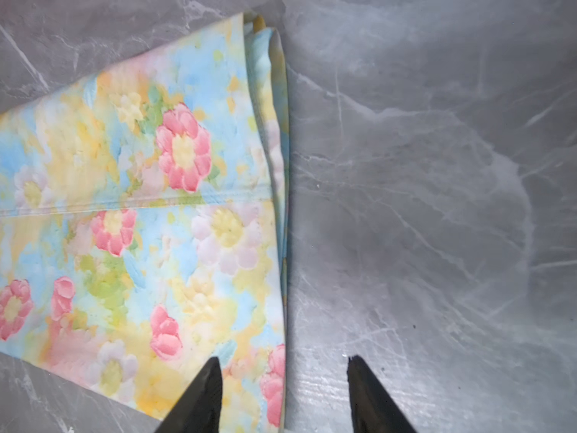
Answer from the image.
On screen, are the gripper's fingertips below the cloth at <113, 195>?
Yes.
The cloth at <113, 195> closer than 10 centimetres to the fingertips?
No.
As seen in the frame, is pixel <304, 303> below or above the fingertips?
Above.
